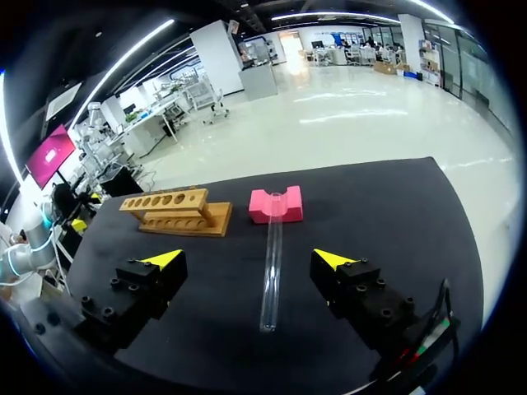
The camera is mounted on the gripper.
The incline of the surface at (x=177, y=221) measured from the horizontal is 5°.
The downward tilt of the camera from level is 45°.
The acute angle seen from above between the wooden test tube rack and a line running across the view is 5°.
